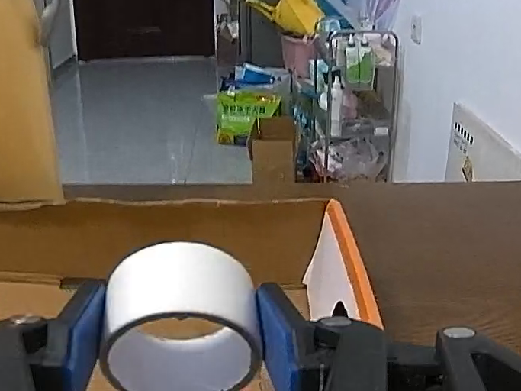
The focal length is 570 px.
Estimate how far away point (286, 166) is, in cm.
211.6
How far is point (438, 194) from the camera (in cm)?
52.0
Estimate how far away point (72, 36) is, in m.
4.659
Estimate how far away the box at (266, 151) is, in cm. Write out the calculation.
Actual span ≈ 17.5 cm
Edge pixels: (249, 151), (295, 151)
Span in pixels = 295 − 249 = 46 px
Depth = focal length × actual span / span in pixels = 570 × 17.5 / 46 = 216.8 cm
